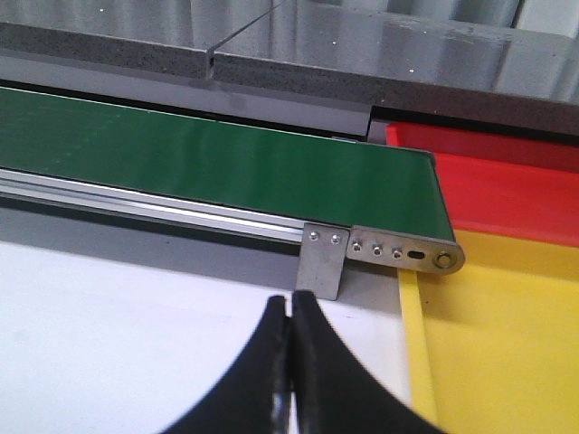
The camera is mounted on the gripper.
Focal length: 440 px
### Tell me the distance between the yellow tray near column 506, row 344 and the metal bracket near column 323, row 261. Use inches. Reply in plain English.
approx 5.7in

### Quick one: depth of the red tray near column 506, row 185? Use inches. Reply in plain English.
It's 21.4in away.

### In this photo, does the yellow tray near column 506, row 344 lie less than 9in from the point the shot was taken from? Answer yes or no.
No

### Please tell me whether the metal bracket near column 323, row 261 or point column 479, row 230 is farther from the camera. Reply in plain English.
Point column 479, row 230 is farther.

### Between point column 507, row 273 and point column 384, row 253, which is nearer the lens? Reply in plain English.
Should be point column 384, row 253.

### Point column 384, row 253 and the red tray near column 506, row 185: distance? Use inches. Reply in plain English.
It comes to 12.0in.

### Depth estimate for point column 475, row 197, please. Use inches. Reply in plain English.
It's 20.1in away.

